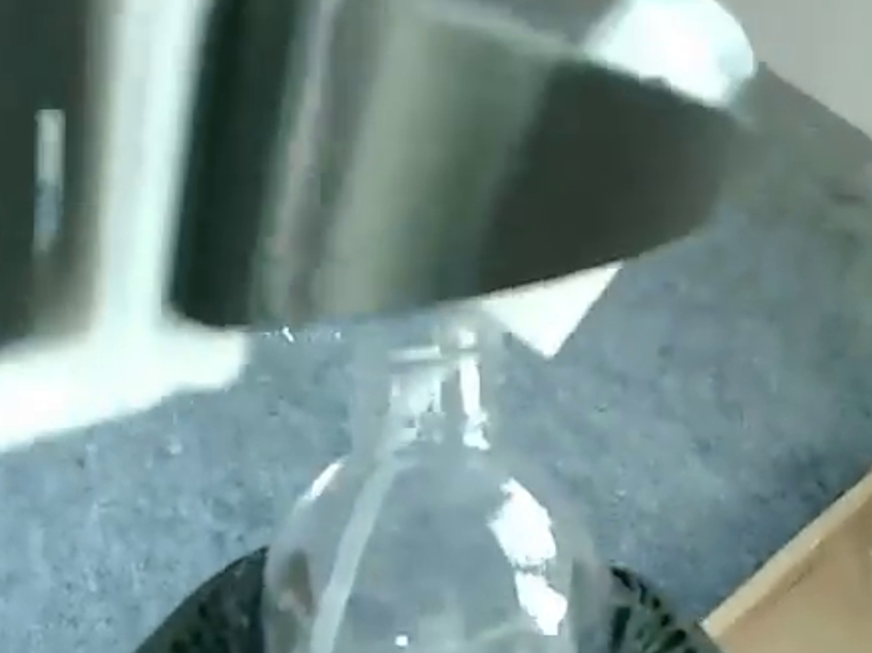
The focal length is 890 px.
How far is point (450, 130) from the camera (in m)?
0.066
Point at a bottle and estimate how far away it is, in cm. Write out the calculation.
Position in the image: (436, 600)
Opposite edges: (266, 589), (604, 596)
Size in pixels = √((604 − 266)² + (596 − 589)²) = 338 px
Real size ≈ 3.8 cm
Distance from the camera = focal length × real size ÷ size in pixels = 890 × 3.8 ÷ 338 = 10.0 cm
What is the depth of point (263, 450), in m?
0.310
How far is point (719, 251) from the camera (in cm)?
41.1
